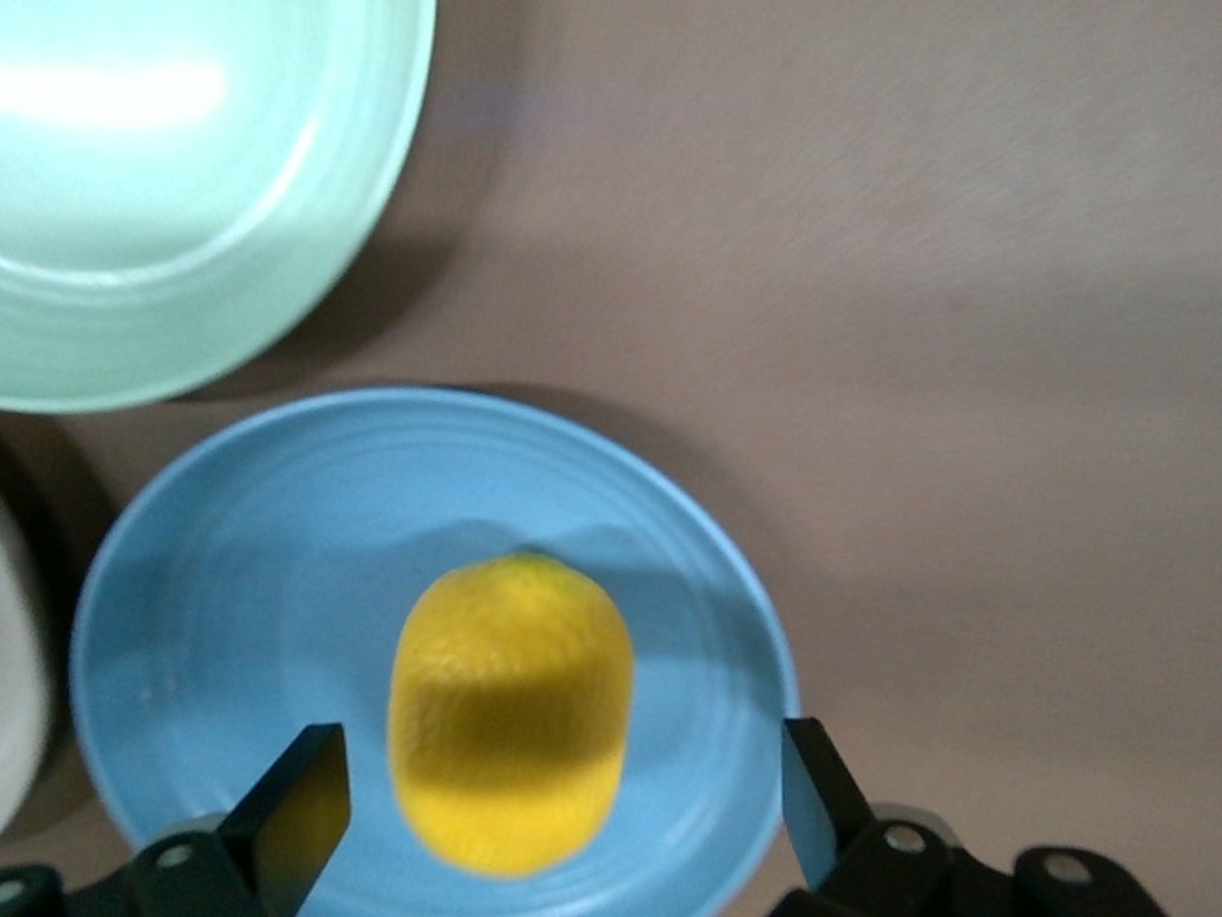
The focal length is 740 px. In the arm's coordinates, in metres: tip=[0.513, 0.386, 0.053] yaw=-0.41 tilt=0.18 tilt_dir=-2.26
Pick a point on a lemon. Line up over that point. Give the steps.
Lemon: pixel (510, 682)
Where the gripper would land: (569, 713)
Offset right in the image ≈ -0.014 m
Offset up in the image ≈ 0.009 m
Image right, in the arm's axes = (cos(yaw), sin(yaw)) = (cos(-0.41), sin(-0.41)) = (0.917, -0.399)
Image up, in the arm's axes = (-sin(yaw), cos(yaw)) = (0.399, 0.917)
Move = offset right × image right + offset up × image up = -0.014 × (0.917, -0.399) + 0.009 × (0.399, 0.917) = (-0.009, 0.014) m
New position = tip + move = (0.513, 0.386) + (-0.009, 0.014) = (0.504, 0.400) m
Length of the move = √((-0.009)² + 0.014²) = 0.017 m
Lined up already (within 0.02 m)? 0.017 < 0.02, so yes
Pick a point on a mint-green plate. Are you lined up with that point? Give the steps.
Mint-green plate: pixel (201, 151)
Where the gripper would land: (569, 713)
Offset right in the image ≈ -0.090 m
Offset up in the image ≈ 0.127 m
Image right, in the arm's axes = (cos(yaw), sin(yaw)) = (cos(-0.41), sin(-0.41)) = (0.917, -0.399)
Image up, in the arm's axes = (-sin(yaw), cos(yaw)) = (0.399, 0.917)
Move = offset right × image right + offset up × image up = -0.090 × (0.917, -0.399) + 0.127 × (0.399, 0.917) = (-0.032, 0.152) m
New position = tip + move = (0.513, 0.386) + (-0.032, 0.152) = (0.481, 0.538) m
Length of the move = √((-0.032)² + 0.152²) = 0.155 m
Lined up (within 0.02 m)? 0.155 ≥ 0.02, so no
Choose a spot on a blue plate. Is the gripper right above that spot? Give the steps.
Blue plate: pixel (256, 581)
Where the gripper would land: (569, 713)
Offset right in the image ≈ -0.090 m
Offset up in the image ≈ 0.016 m
Image right, in the arm's axes = (cos(yaw), sin(yaw)) = (cos(-0.41), sin(-0.41)) = (0.917, -0.399)
Image up, in the arm's axes = (-sin(yaw), cos(yaw)) = (0.399, 0.917)
Move = offset right × image right + offset up × image up = -0.090 × (0.917, -0.399) + 0.016 × (0.399, 0.917) = (-0.076, 0.051) m
New position = tip + move = (0.513, 0.386) + (-0.076, 0.051) = (0.437, 0.437) m
Length of the move = √((-0.076)² + 0.051²) = 0.092 m
Lined up (within 0.02 m)? 0.092 ≥ 0.02, so no
